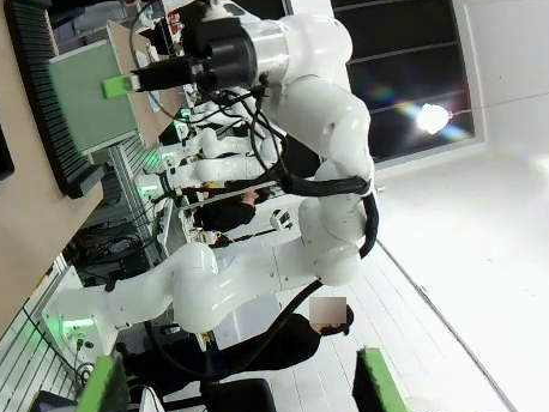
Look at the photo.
> How far does the camera sit from the point at (403, 270)?
(1) 1.15 metres
(2) 3.45 metres
(3) 1.99 metres
(2)
> How far are the point at (534, 379) and the point at (409, 140) from each other?
(1) 7.12 metres
(2) 26.58 metres
(3) 13.76 metres
(4) 3.68 metres
(4)
> Please report the distance between the lens and the point at (534, 379).
(1) 4.58 metres
(2) 2.10 metres
(2)
> the point at (502, 61) or the point at (501, 400) nearer to camera
(1) the point at (501, 400)
(2) the point at (502, 61)
(1)
> I'm checking: the point at (79, 388) further than 0.4 metres from the camera?
(1) Yes
(2) No
(1)
